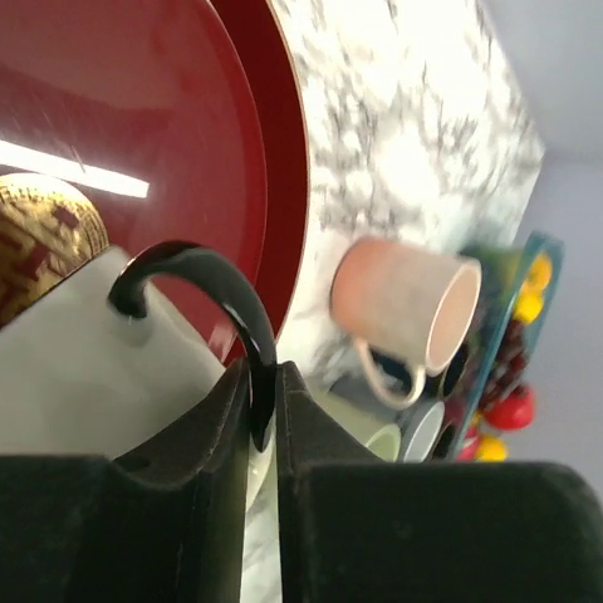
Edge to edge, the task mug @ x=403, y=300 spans 11.2 centimeters.
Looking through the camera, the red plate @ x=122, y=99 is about 20.3 centimeters away.
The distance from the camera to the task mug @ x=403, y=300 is 34.6 centimeters.
